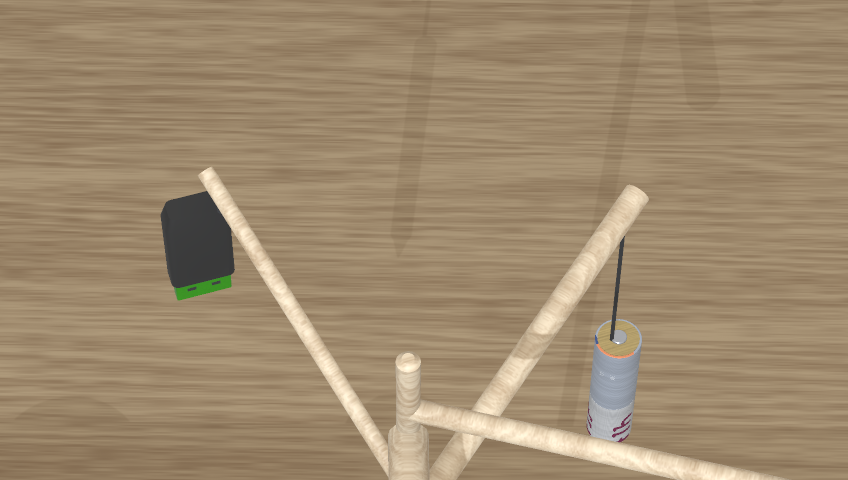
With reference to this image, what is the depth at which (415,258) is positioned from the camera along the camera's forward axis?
7.380 feet

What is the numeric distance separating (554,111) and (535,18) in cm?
10.3

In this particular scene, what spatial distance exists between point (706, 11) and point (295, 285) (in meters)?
0.451

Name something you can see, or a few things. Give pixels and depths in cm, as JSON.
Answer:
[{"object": "battery", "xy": [614, 381], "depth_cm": 108.6}]

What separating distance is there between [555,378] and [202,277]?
1207mm

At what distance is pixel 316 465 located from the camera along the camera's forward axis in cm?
213.7

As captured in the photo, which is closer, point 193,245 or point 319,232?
point 193,245

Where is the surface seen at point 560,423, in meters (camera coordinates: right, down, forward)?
(0.106, 0.143, 2.159)

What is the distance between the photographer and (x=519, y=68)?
2364 millimetres

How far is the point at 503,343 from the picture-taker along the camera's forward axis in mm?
2202

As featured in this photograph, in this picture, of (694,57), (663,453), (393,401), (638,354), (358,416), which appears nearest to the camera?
(663,453)

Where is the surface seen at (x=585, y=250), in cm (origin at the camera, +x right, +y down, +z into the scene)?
(5.8, 0.4, 99.9)

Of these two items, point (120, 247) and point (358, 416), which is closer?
point (358, 416)

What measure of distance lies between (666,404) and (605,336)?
1.102 metres

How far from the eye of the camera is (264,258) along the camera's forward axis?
955 millimetres

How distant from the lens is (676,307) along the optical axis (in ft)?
7.292

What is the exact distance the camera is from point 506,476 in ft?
6.993

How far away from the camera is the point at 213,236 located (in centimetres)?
97.6
